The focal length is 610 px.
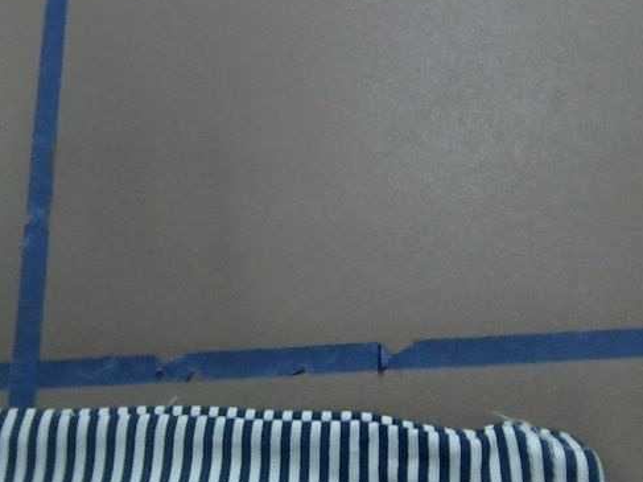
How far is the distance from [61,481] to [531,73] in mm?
229

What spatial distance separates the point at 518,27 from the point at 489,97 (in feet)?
0.116

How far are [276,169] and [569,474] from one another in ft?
0.472

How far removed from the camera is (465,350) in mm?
212

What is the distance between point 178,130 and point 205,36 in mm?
45

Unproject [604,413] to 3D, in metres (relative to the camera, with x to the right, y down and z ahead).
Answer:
(0.092, 0.057, 0.204)

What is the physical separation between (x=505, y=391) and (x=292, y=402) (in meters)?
0.071

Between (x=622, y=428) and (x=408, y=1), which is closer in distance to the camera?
(x=622, y=428)

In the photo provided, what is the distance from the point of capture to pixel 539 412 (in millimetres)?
205

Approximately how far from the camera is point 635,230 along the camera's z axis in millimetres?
224

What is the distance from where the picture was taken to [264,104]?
0.246 meters

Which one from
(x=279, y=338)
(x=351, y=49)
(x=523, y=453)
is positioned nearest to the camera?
(x=523, y=453)

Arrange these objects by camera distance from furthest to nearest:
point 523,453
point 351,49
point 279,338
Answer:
1. point 351,49
2. point 279,338
3. point 523,453

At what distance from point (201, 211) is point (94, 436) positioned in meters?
0.088

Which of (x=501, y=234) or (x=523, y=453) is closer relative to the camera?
(x=523, y=453)

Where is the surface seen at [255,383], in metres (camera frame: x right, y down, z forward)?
(-0.023, 0.050, 0.212)

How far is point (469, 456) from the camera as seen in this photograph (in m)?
0.195

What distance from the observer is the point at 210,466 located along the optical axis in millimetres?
202

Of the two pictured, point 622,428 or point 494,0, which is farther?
point 494,0

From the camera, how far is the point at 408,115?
0.794 ft

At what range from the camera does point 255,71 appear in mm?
251

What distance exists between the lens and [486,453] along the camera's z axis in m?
0.195

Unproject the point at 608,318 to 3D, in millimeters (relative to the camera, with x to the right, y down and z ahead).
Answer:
(98, 27, 214)
